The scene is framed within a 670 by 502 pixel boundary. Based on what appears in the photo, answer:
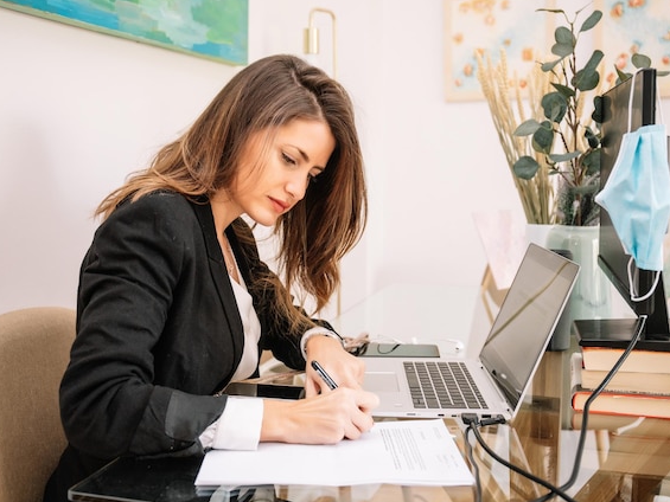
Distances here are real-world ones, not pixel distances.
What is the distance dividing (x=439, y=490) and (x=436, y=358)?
680mm

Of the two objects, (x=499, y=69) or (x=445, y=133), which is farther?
(x=445, y=133)

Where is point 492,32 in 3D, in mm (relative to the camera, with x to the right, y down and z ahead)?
(698, -969, 2996)

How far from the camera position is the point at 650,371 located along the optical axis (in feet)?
3.53

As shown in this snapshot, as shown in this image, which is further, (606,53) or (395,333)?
(606,53)

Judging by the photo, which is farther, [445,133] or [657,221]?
[445,133]

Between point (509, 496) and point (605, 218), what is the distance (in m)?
0.72

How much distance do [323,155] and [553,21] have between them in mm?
2035

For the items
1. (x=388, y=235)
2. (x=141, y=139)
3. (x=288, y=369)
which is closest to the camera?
(x=288, y=369)

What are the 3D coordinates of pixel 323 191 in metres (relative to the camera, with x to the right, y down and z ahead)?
(-0.03, -0.13, 1.45)

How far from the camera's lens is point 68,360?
123 cm

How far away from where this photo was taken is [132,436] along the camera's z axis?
84 cm

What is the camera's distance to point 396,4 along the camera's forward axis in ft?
10.3

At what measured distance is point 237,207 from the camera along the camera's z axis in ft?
4.28

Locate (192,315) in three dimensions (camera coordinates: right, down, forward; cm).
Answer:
(-23, 10, 108)

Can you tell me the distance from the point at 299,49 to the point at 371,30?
492 millimetres

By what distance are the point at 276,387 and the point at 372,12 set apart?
226 cm

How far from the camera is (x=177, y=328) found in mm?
1056

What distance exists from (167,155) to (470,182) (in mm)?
2096

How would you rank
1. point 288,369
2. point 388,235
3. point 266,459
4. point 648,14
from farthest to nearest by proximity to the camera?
point 388,235 > point 648,14 > point 288,369 > point 266,459

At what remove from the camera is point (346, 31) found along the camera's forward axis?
297 centimetres

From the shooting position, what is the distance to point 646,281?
39.9 inches

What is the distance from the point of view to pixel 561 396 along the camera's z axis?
1179 mm
